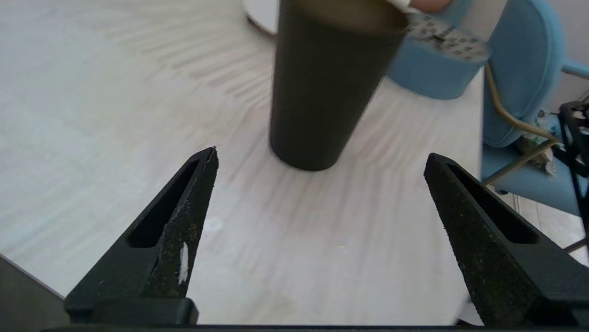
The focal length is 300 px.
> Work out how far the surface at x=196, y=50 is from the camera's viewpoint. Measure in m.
around 0.350 metres
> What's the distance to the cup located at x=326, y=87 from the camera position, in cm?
around 18.6 centimetres
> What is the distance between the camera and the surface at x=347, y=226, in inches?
around 8.7 inches
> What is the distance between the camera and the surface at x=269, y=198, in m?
around 0.225 metres
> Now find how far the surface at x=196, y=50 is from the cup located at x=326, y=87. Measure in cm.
around 22.9 centimetres
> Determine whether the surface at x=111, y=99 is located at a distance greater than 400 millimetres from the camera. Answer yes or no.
no
